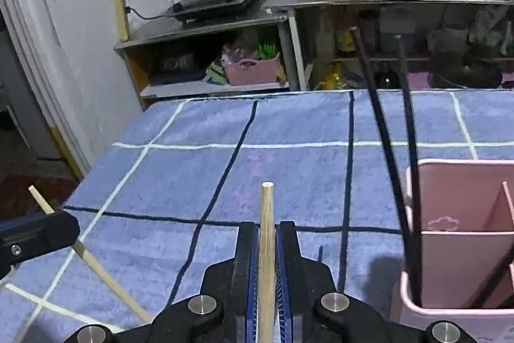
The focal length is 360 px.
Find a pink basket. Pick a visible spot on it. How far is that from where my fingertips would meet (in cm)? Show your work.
Where the fingertips would meet: at (264, 244), depth ≈ 12.9 cm
Pink basket: at (250, 70), depth ≈ 132.7 cm
Ahead = object depth − fingertip depth = 132.7 − 12.9 = 119.8 cm
Right of the fingertips ≈ -4.4 cm
Down from the fingertips ≈ -32.0 cm
Total distance = √(ahead² + right² + down²) = √(119.8² + (-4.4)² + (-32.0)²) = 124.1 cm
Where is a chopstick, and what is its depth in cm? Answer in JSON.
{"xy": [498, 272], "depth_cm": 18.1}
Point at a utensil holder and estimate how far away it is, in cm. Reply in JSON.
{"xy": [475, 206], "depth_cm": 22.5}
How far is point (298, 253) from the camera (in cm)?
10.0
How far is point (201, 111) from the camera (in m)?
0.639
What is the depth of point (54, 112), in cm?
126.7
